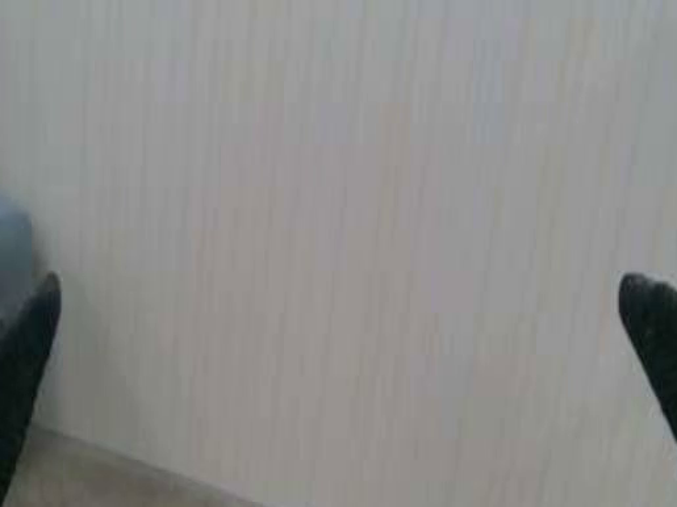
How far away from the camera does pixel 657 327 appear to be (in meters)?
0.118

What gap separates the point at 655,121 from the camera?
2.329 feet

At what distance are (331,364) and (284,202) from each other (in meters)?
0.173

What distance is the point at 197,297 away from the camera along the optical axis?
35.18 inches

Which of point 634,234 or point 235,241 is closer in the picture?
point 634,234

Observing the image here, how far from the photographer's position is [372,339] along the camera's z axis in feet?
2.750

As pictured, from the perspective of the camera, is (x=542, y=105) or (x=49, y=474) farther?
(x=49, y=474)

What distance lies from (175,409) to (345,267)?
0.317m

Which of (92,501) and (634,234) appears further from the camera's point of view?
(92,501)

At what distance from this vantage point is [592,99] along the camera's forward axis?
2.365ft

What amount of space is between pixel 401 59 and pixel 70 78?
46.4cm

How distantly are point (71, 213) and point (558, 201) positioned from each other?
66.2 cm

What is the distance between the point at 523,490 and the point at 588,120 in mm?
349

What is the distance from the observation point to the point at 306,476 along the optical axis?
902 mm

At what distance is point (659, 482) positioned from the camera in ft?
2.555

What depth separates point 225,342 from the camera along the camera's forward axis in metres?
0.896

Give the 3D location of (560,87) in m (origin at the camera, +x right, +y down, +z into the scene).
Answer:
(0.240, -0.134, 0.727)

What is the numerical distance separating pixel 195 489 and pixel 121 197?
1.116ft

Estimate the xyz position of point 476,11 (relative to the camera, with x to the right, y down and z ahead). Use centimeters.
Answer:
(15.1, -19.9, 73.4)

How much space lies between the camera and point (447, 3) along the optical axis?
741mm

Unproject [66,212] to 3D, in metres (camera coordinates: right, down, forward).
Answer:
(-0.402, -0.044, 0.924)
